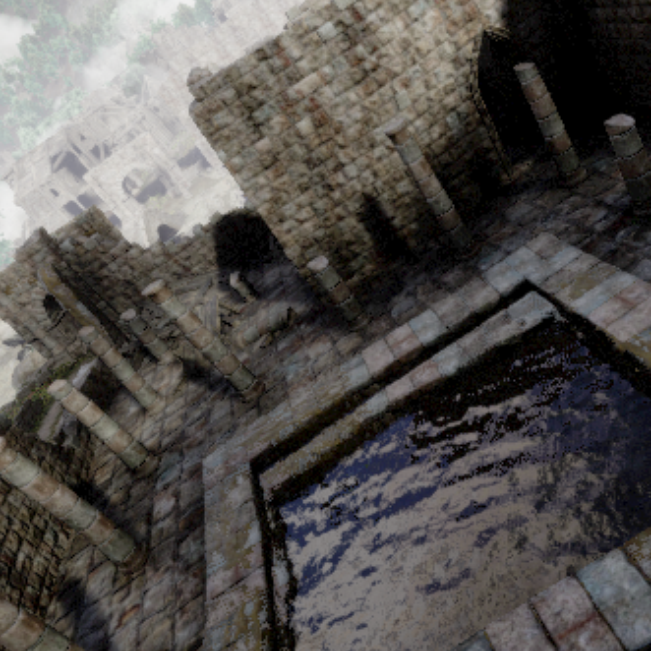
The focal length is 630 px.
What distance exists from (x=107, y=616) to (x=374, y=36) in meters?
15.3

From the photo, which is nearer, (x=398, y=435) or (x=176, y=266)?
(x=398, y=435)

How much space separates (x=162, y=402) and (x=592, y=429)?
1472cm

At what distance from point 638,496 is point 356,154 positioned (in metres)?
12.6

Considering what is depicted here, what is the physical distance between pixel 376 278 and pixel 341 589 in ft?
34.0

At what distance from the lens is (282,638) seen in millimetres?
10536

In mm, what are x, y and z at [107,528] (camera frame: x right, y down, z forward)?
(-4557, 4358, 14118)

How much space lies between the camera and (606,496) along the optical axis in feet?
28.5

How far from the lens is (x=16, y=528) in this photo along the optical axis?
16.1 metres

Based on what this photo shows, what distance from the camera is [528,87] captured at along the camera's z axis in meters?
15.1

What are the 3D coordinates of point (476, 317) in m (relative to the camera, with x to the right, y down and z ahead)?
(3.45, -0.17, 13.81)

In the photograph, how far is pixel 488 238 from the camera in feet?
55.2

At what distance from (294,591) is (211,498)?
11.2 feet

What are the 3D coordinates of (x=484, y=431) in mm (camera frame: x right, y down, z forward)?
(3009, 1987, 11379)

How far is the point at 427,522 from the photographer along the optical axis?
1054 cm

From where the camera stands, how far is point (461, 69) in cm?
1763

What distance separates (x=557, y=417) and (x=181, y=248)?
21.0m

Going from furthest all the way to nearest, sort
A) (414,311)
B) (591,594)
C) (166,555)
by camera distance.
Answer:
(414,311), (166,555), (591,594)

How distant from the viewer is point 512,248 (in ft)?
51.0

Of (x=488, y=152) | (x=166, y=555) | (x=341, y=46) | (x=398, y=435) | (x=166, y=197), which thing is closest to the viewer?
(x=398, y=435)

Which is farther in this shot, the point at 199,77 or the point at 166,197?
the point at 166,197

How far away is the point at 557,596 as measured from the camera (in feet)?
24.0

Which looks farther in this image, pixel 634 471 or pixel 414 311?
pixel 414 311
